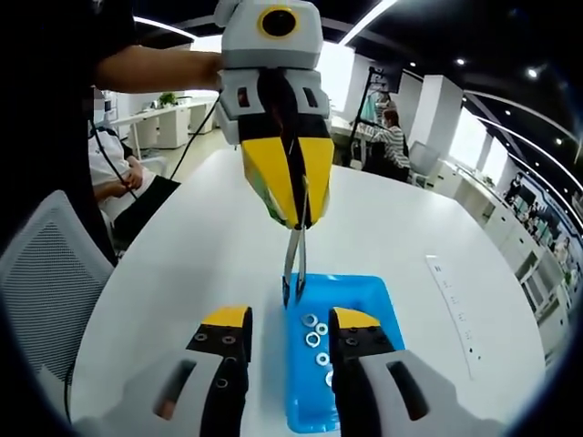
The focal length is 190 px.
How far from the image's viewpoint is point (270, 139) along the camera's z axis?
0.09 m

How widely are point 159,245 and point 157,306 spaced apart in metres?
0.11

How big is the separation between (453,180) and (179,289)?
3243 mm

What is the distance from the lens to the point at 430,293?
0.27 meters

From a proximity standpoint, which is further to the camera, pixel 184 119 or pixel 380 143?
pixel 184 119

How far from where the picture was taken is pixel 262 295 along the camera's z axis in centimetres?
23.4

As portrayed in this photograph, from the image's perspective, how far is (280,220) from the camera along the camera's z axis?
0.306 feet

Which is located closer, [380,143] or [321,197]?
[321,197]

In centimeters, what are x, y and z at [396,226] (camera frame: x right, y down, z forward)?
(25.7, 0.9, 42.6)

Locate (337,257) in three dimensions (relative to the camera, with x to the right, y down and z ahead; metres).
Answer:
(0.075, 0.058, 0.313)

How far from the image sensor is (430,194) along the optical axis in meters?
0.70

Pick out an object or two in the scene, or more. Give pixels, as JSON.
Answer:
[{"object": "tweezers", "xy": [291, 257]}]

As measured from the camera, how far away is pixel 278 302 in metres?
0.23

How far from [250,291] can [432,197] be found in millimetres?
834

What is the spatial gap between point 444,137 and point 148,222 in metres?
4.54

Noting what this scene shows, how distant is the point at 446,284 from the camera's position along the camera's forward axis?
286 mm

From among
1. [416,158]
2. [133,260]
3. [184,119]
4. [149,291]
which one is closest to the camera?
[149,291]

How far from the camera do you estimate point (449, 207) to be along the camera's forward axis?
651mm
